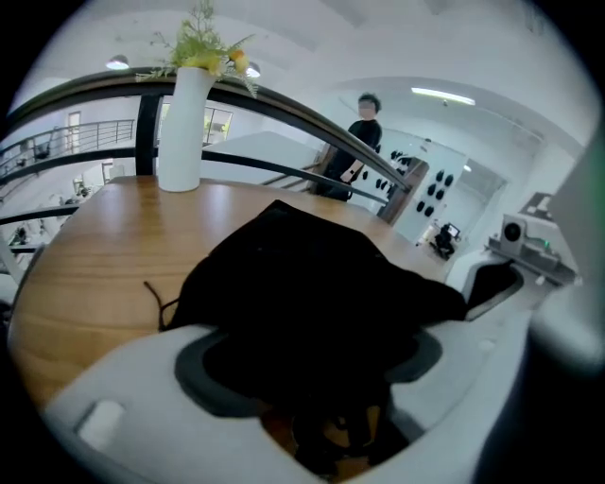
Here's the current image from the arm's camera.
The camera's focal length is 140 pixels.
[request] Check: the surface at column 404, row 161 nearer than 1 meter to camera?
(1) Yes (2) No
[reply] (2) No
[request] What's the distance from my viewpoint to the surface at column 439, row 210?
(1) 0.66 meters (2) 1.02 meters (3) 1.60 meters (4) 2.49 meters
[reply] (4) 2.49 meters
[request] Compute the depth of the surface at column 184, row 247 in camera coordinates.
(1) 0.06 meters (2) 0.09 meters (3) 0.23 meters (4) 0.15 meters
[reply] (4) 0.15 meters
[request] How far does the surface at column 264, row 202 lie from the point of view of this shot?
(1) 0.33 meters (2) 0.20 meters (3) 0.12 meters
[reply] (1) 0.33 meters
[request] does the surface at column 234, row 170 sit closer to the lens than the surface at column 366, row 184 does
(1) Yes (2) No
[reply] (1) Yes
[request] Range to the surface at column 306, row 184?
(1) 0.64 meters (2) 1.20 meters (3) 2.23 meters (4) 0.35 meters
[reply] (3) 2.23 meters
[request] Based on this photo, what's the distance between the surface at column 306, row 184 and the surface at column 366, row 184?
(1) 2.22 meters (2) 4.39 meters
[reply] (1) 2.22 meters
